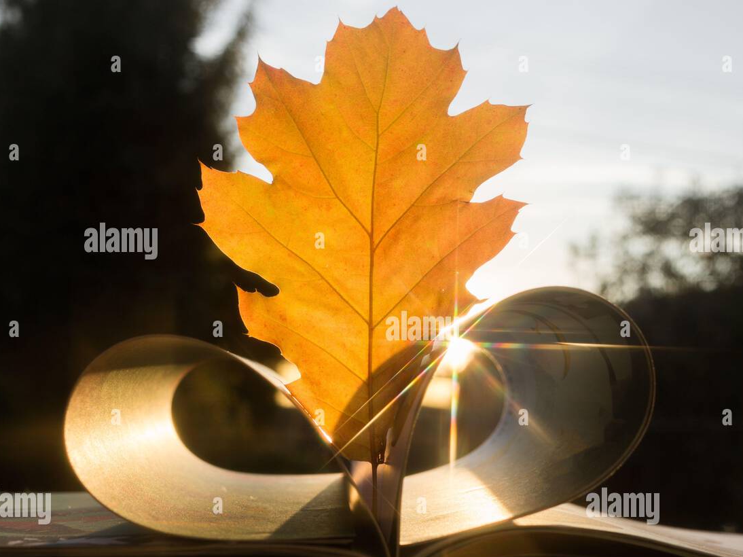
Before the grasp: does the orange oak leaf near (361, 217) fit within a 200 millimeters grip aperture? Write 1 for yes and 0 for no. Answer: 1
